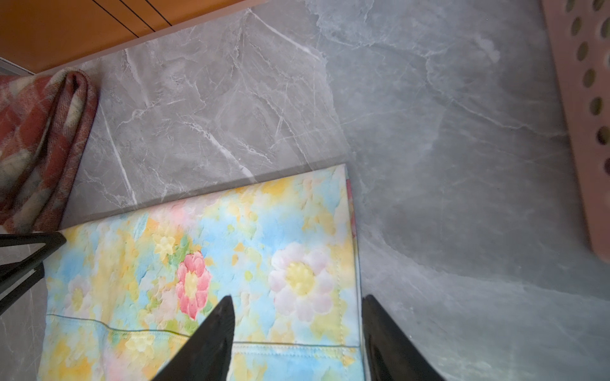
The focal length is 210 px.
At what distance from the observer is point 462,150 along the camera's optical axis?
0.475ft

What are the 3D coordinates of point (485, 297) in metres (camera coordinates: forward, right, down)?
(0.127, 0.111, 0.063)

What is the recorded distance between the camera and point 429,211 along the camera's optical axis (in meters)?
0.145

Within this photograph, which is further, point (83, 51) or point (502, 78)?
point (83, 51)

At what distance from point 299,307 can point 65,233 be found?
1.031 feet

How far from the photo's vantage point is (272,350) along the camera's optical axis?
0.152m

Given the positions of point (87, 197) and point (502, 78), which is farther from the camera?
point (87, 197)

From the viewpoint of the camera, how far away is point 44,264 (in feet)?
0.913

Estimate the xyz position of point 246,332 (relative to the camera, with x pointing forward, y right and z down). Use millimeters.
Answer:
(161, -39, 104)

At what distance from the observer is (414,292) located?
139 millimetres

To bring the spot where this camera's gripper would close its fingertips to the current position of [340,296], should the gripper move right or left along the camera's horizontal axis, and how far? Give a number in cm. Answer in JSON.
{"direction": "right", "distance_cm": 2.9}

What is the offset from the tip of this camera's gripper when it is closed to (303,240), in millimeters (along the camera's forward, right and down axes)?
(61, 5, -13)

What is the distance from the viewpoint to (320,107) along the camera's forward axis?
0.614 ft

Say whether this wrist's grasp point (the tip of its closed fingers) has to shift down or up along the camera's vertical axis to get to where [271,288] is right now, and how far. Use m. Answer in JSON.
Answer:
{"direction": "down", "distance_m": 0.022}

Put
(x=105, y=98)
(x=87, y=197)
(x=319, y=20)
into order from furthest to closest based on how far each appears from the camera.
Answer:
(x=105, y=98), (x=87, y=197), (x=319, y=20)

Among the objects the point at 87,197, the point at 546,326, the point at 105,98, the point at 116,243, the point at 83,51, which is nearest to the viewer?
the point at 546,326

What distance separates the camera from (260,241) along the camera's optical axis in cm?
16.8

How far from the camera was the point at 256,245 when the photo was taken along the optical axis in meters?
0.169

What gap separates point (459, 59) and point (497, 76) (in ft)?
0.087

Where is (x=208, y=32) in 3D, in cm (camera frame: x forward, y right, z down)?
(25.6, -10.6, -17.1)

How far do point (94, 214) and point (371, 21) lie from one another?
14.56 inches

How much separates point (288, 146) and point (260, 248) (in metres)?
0.085

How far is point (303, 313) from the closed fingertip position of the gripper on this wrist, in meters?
0.064

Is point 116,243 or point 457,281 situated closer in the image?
point 457,281

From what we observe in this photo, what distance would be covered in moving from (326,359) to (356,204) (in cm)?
9.9

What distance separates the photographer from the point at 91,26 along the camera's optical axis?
0.331m

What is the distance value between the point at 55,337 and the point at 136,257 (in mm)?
164
